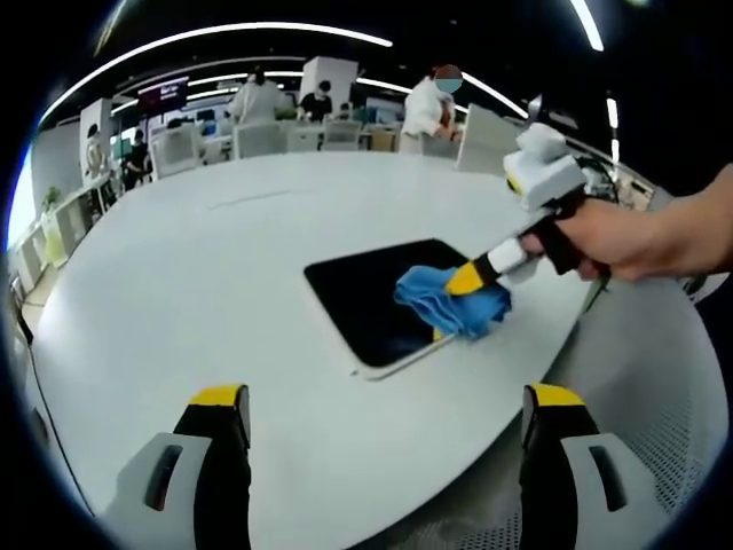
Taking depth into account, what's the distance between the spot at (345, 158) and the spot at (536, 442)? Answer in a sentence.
Taking depth into account, the spot at (345, 158) and the spot at (536, 442) are 42.3 inches apart.

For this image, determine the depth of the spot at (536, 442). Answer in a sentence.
The distance from the camera to the spot at (536, 442) is 2.4 inches.

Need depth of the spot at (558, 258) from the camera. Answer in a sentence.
In this image, the depth of the spot at (558, 258) is roughly 6.2 inches.

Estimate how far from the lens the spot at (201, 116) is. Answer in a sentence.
The distance between the lens and the spot at (201, 116) is 142.8 inches.

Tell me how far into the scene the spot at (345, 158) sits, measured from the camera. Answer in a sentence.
The estimated depth of the spot at (345, 158) from the camera is 37.1 inches.

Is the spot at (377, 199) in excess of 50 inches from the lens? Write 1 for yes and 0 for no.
0

